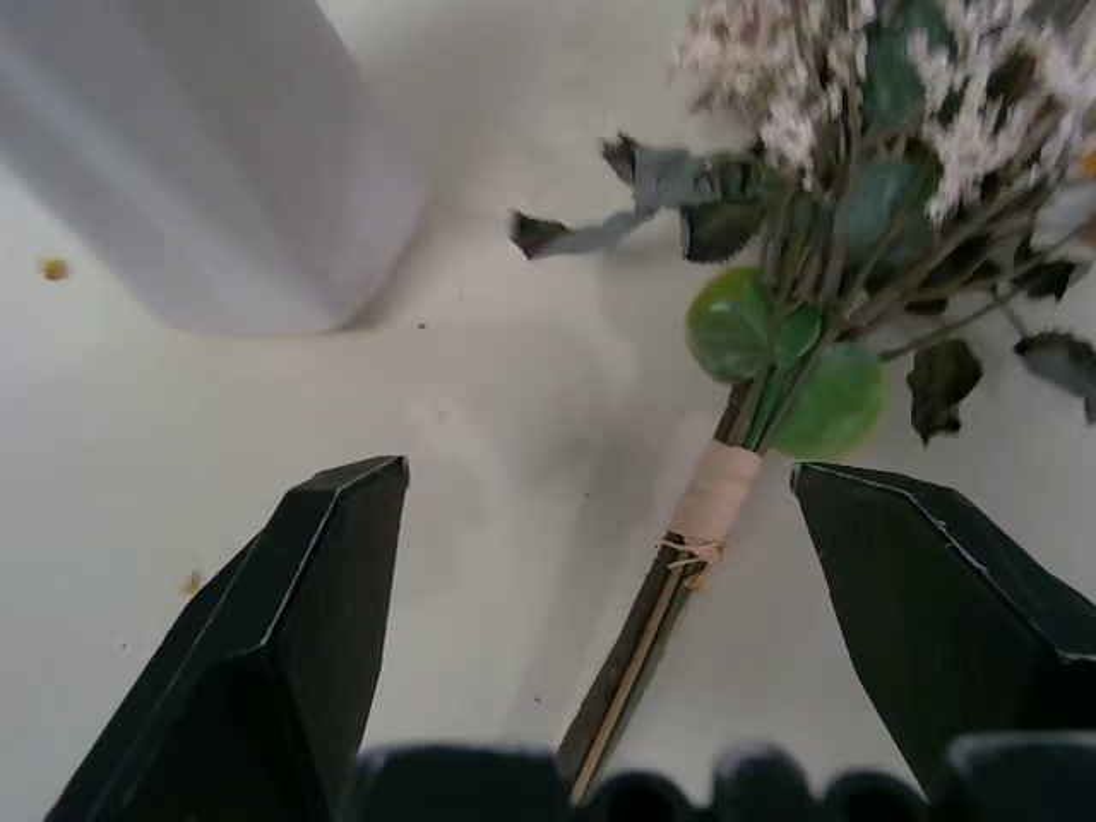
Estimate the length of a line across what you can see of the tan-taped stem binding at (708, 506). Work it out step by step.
True span ≈ 2.7 cm
Endpoints: (689, 550), (736, 447)
Span in the image = sqrt((736 - 689)^2 + (550 - 447)^2) = 113 px
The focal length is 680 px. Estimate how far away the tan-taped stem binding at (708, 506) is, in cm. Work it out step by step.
Distance from the camera = focal length * true span / span in the image = 680 * 2.7 / 113 = 16.2 cm
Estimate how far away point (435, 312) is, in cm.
19.3
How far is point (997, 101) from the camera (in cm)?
14.7
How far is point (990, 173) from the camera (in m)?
0.148
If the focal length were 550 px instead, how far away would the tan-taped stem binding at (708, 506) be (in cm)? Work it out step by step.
Distance from the camera = focal length * true span / span in the image = 550 * 2.7 / 113 = 13.1 cm
